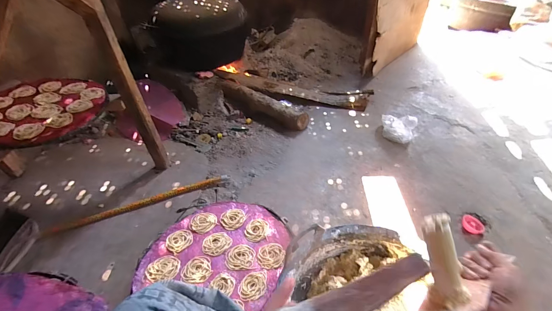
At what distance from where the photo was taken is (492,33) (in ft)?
6.29

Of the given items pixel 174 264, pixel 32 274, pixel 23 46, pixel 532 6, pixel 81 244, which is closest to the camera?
pixel 32 274

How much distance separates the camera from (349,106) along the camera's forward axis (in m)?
1.37

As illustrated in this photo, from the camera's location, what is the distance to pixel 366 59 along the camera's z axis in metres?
1.47

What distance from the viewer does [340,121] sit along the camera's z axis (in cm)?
131.7

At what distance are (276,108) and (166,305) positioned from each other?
39.90 inches

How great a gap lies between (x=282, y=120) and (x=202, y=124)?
0.41 m

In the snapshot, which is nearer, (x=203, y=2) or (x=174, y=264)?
(x=174, y=264)

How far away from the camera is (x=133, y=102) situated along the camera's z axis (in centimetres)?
92.5

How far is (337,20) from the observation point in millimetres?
1870

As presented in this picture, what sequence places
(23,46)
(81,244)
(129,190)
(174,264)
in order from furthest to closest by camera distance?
(23,46), (129,190), (81,244), (174,264)

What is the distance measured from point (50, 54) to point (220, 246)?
1431 mm

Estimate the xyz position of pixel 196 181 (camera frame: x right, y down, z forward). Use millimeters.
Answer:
(-315, 102, 1094)

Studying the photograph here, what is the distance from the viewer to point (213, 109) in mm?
1443

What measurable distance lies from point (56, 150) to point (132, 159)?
0.41 metres

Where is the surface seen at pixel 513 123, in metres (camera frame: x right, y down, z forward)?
(1.048, -0.143, 1.214)

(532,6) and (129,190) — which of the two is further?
(532,6)

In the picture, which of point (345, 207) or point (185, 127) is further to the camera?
point (185, 127)

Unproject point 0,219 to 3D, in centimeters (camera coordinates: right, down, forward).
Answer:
(-101.7, 23.6, 101.8)

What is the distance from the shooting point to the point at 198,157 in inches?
47.29

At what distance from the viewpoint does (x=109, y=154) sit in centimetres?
125.5

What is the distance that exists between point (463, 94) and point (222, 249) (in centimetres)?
140.8

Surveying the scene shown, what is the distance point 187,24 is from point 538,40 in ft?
6.40
